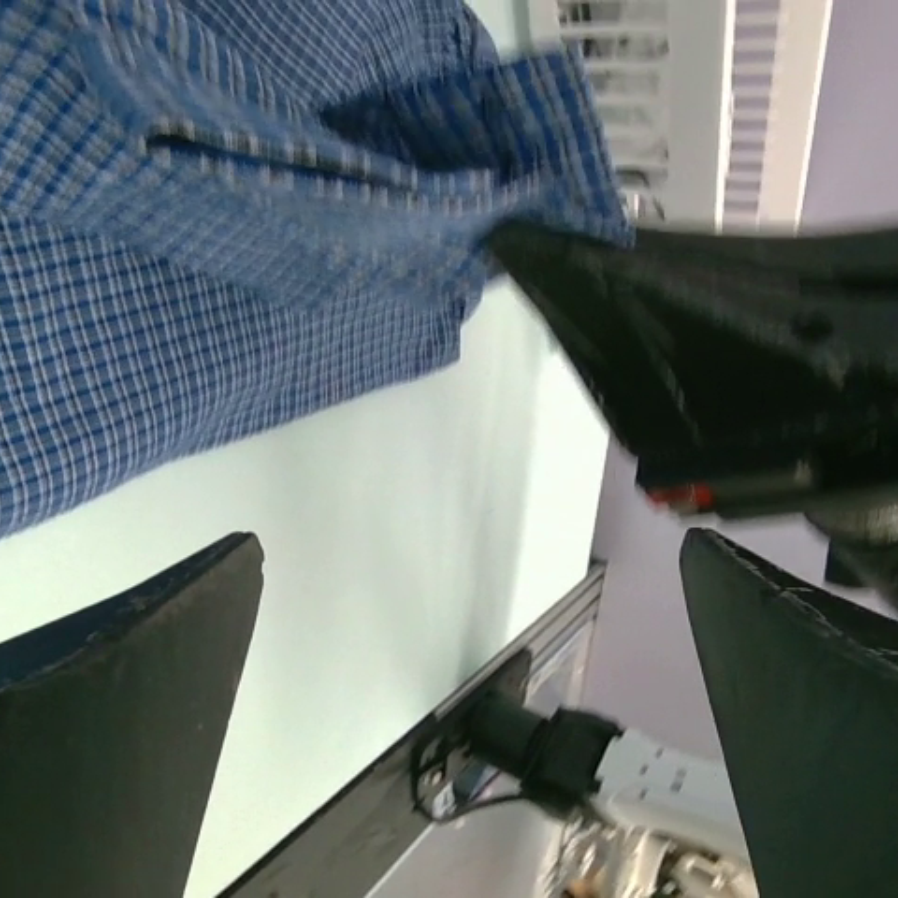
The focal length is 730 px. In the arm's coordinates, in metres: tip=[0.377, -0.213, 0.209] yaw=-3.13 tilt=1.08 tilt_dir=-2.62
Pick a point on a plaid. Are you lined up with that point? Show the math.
Plaid: at (139, 318)
Where the gripper would land if it went straight down: (16, 386)
Error right in the picture ≈ 0.046 m
Error up in the picture ≈ 0.011 m
Picture right, in the arm's axes = (cos(yaw), sin(yaw)) = (cos(-3.13), sin(-3.13)) = (-1.000, -0.012)
Picture up, in the arm's axes = (-sin(yaw), cos(yaw)) = (0.012, -1.000)
Move = error right × picture right + error up × picture up = 0.046 × (-1.000, -0.012) + 0.011 × (0.012, -1.000) = (-0.046, -0.012) m
New position = tip + move = (0.377, -0.213) + (-0.046, -0.012) = (0.331, -0.225) m
Distance to move = √((-0.046)² + (-0.012)²) = 0.048 m
Lined up (within 0.02 m)? 0.048 ≥ 0.02, so no
